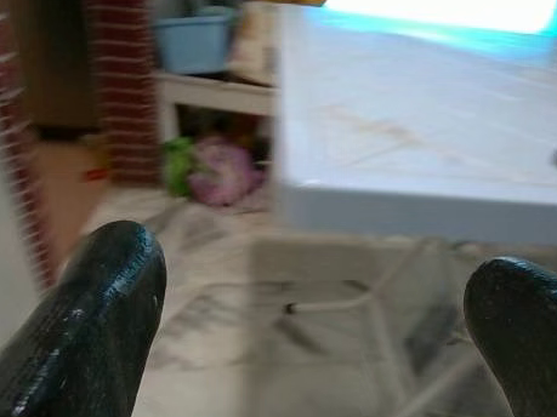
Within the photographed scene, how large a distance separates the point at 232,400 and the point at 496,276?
985mm

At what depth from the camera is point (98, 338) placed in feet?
0.220

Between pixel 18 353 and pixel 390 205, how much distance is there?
0.347 metres

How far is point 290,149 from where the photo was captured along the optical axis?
16.86 inches

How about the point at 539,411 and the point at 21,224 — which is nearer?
the point at 539,411

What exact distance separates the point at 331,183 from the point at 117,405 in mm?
325

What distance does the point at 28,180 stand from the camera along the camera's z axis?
784 millimetres

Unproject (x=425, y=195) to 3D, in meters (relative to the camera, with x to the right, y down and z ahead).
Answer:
(0.113, -0.009, 0.379)

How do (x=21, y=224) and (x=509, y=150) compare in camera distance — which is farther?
(x=21, y=224)

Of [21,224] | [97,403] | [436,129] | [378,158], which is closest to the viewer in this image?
[97,403]

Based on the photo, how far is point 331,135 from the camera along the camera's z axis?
456 millimetres

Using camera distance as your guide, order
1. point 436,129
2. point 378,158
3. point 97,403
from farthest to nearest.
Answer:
1. point 436,129
2. point 378,158
3. point 97,403

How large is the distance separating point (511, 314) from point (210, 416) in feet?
3.193

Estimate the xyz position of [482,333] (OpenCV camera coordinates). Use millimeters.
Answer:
(41, 25, 97)

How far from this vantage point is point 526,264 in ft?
0.297

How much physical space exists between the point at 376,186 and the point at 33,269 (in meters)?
0.665

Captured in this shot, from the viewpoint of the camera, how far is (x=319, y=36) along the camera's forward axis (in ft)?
2.717

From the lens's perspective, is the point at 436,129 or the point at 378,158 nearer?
the point at 378,158

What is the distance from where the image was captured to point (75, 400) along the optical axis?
61 mm

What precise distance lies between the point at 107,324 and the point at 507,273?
0.070 m

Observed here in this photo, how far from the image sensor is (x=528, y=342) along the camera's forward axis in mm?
81

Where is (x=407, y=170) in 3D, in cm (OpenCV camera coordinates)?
(10.6, -3.1, 40.8)

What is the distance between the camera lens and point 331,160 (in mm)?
415
